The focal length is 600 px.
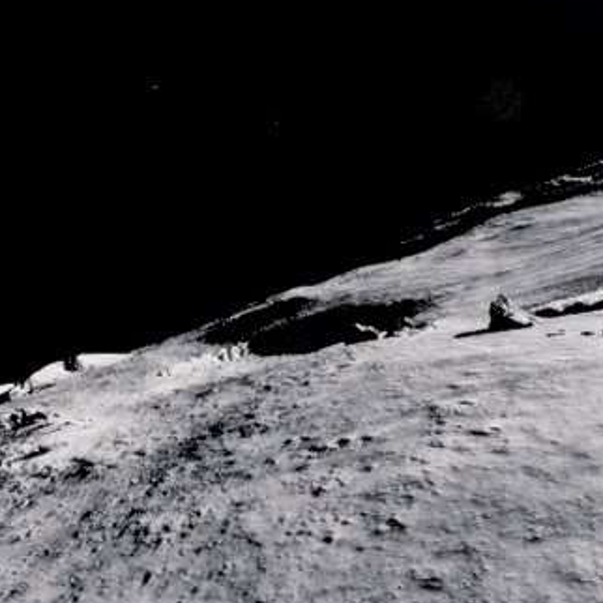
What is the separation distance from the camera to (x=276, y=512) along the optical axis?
18072 mm

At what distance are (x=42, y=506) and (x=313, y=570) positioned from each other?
2375 cm

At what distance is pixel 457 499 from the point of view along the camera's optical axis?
1398cm

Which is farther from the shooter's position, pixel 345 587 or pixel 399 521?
pixel 399 521

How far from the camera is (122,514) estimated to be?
25.5 m

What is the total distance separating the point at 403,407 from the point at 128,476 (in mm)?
15373

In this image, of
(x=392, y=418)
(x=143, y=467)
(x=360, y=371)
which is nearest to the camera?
(x=392, y=418)

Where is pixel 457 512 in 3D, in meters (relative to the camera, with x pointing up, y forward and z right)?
(-4.52, 13.34, 3.49)

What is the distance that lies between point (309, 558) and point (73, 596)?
297 inches

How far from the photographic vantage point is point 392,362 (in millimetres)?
35067

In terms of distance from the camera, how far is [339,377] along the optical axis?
36.4m

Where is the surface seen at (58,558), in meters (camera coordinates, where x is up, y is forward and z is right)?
(-8.15, 22.89, -7.46)

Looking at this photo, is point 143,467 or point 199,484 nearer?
point 199,484

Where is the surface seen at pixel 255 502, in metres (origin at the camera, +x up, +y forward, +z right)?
(-5.94, 19.73, -1.11)

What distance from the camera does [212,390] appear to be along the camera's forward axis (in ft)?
178

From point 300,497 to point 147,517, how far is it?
7.35 metres

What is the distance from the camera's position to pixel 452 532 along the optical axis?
12.6 m

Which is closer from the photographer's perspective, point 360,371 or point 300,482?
point 300,482

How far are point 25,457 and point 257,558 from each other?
35438 mm

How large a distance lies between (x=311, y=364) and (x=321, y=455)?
25309mm

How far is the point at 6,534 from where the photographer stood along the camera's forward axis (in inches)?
1187

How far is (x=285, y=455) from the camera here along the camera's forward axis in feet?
78.1

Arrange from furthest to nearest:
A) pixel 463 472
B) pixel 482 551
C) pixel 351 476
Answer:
pixel 351 476
pixel 463 472
pixel 482 551
